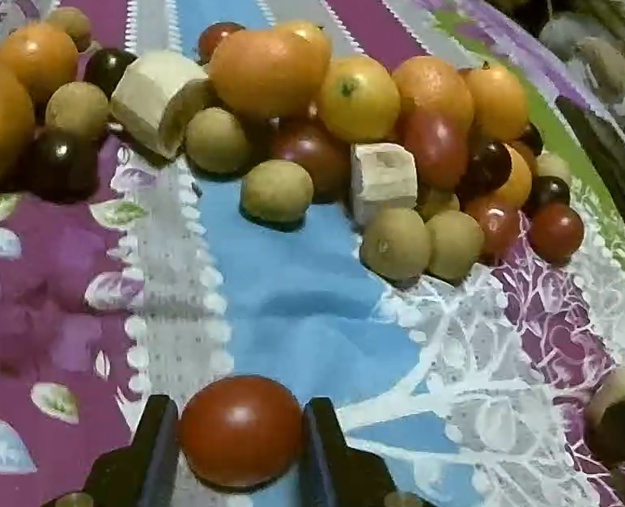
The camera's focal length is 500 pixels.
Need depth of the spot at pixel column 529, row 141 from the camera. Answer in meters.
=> 0.261 m
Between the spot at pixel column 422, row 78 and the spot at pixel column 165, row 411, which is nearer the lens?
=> the spot at pixel column 165, row 411
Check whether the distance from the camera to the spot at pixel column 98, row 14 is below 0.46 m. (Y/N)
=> Y
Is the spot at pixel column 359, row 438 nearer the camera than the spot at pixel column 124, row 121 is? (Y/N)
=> Y
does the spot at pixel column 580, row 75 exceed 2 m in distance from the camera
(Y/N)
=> N
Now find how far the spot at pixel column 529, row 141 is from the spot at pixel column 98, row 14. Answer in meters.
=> 0.254 m
